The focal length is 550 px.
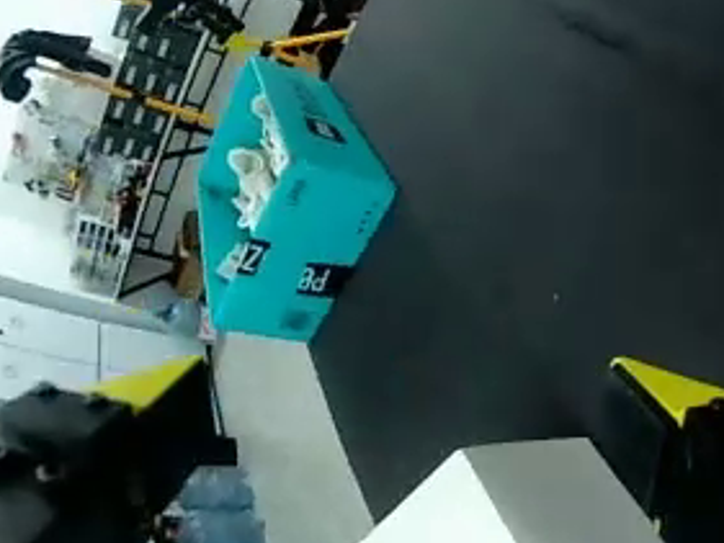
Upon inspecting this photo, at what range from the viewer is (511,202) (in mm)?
513

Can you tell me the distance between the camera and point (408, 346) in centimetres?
61.7

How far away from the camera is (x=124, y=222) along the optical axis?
11.189 feet

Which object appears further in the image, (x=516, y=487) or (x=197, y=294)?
(x=197, y=294)

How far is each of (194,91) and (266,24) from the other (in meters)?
0.647

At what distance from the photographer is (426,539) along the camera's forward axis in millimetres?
325

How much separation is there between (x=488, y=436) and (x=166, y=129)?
2926 mm

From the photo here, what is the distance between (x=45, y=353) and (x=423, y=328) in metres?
3.132

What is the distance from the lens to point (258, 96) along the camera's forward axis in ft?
2.853

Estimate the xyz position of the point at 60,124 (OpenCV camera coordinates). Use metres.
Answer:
(-2.091, -0.906, 3.212)

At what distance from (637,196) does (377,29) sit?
590mm

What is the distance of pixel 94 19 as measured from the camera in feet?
9.216

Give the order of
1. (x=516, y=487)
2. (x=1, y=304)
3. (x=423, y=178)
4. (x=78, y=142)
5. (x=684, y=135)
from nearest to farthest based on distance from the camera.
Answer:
(x=516, y=487)
(x=684, y=135)
(x=423, y=178)
(x=1, y=304)
(x=78, y=142)

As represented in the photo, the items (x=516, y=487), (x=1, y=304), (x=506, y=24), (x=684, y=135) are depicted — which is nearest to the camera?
(x=516, y=487)

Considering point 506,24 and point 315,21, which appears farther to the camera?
point 315,21

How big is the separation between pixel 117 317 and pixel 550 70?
3.562 m

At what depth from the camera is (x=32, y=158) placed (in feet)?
10.733

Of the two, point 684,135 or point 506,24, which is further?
point 506,24

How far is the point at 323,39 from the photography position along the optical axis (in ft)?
8.239

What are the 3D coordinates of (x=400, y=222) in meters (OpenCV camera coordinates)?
(0.048, -0.061, 0.676)

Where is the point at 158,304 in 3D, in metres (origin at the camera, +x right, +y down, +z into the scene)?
(-1.448, 0.278, 3.691)

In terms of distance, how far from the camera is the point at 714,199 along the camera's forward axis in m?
0.330

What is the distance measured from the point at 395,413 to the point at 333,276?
220 millimetres
